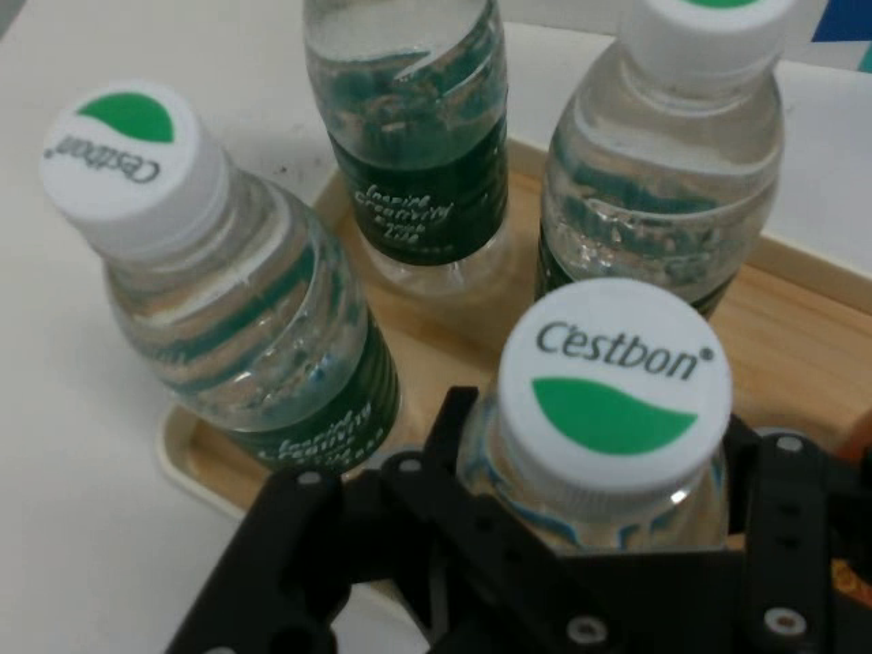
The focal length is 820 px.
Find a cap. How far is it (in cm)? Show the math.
Pixel: (134, 170)
Edge pixels: (80, 99), (188, 245)
Apparent size = sqrt((188 - 80)^2 + (245 - 99)^2) = 182 px
Actual size ≈ 3.4 cm
Distance = focal length * actual size / apparent size = 820 * 3.4 / 182 = 15.3 cm
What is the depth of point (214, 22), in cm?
41.4
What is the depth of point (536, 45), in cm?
39.2
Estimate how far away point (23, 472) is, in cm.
32.7
